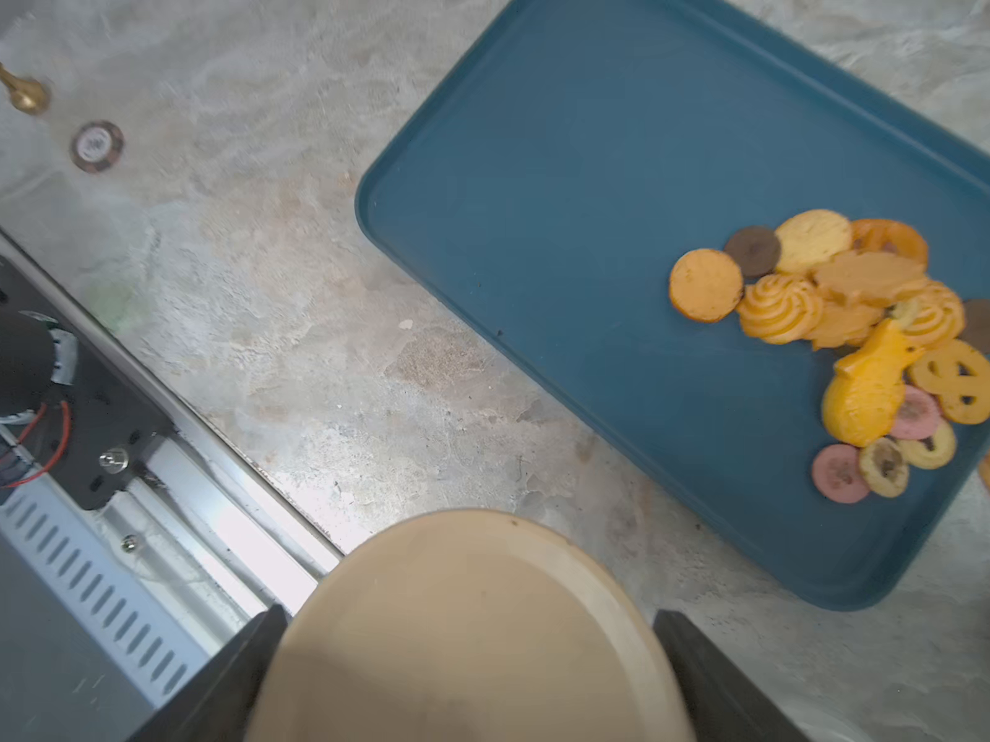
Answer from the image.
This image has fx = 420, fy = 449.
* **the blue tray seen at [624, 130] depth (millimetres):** 281
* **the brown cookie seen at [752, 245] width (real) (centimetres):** 2.7
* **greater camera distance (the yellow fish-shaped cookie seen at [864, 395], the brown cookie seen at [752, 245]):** brown cookie
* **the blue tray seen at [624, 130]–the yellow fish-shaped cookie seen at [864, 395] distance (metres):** 0.205
